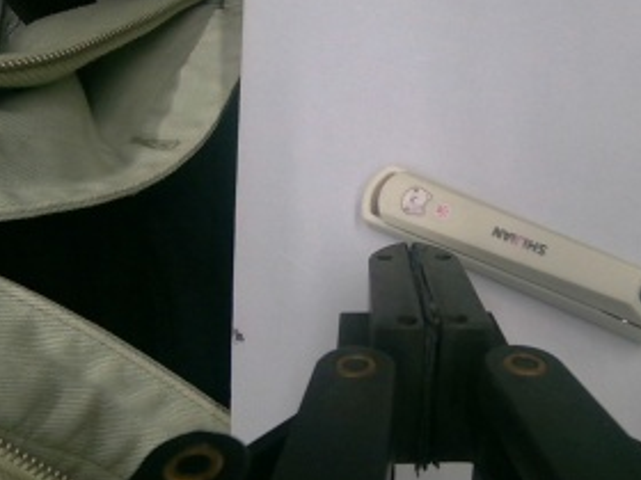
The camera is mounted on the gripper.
### does the camera sit more than 4 inches from the spot at pixel (424, 298)
Nope

### Measure the straight-line distance from the clipper at (523, 254) to the pale green jacket at (28, 117). I need it in inches.
7.1

### Estimate the distance between the camera and the clipper at (523, 254). I need it in inches.
3.9

### Checking: how far is the pale green jacket at (28, 117) from my camera right now (inches)?
7.6

### What's the depth to the spot at pixel (195, 14) (inches)?
10.6

